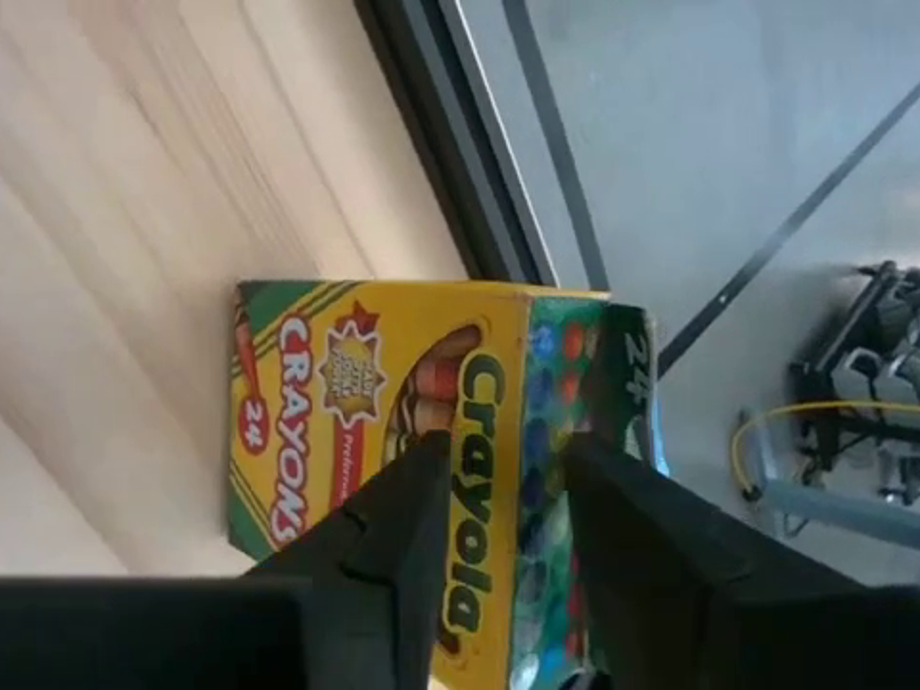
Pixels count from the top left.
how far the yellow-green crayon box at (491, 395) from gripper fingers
0.6 inches
